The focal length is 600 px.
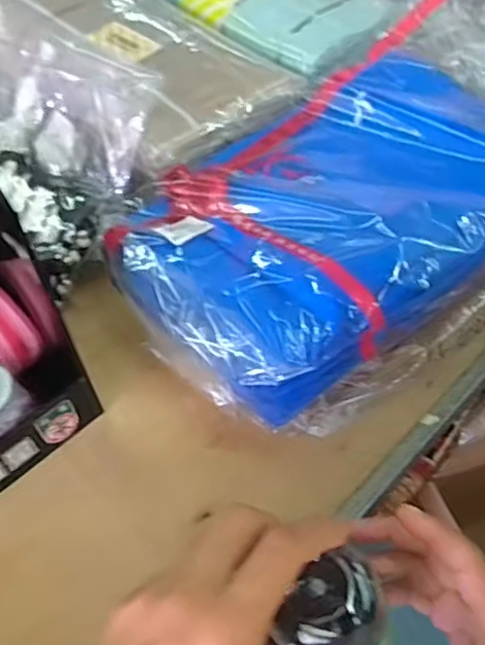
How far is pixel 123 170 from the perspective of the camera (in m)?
0.523

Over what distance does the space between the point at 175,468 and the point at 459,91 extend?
0.402 meters

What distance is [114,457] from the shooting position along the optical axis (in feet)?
1.529

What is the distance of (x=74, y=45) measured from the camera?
567mm

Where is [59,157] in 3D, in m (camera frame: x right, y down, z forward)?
(-0.168, -0.150, 0.567)

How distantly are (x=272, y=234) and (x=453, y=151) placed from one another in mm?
172

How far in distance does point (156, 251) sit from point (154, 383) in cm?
12.6

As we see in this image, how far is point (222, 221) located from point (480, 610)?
11.94 inches

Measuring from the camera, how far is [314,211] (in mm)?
447

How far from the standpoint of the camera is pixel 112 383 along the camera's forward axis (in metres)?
0.513

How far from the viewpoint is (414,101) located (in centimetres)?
50.8

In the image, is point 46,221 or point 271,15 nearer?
point 46,221

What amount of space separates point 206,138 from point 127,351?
196mm

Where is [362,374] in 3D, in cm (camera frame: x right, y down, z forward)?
(9.3, 4.1, 46.0)

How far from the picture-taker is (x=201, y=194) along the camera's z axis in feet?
1.515

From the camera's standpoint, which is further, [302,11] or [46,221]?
[302,11]

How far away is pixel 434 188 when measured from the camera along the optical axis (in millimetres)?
471

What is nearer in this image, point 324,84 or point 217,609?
point 217,609

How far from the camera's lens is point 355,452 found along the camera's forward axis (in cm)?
45.7

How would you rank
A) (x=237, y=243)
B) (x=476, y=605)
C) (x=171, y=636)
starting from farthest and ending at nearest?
(x=237, y=243) → (x=476, y=605) → (x=171, y=636)

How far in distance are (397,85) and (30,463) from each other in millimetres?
422

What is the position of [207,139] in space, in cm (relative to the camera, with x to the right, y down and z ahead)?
(-3.0, -15.7, 52.9)

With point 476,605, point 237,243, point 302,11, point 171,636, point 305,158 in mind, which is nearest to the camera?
point 171,636
